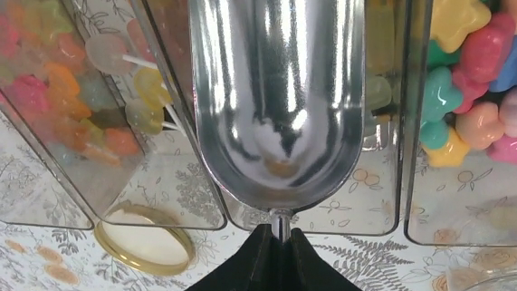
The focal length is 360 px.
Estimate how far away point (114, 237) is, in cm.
31.9
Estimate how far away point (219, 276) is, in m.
0.09
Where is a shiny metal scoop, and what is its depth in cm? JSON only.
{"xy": [276, 76], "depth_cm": 10.4}
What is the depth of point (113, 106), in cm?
20.6
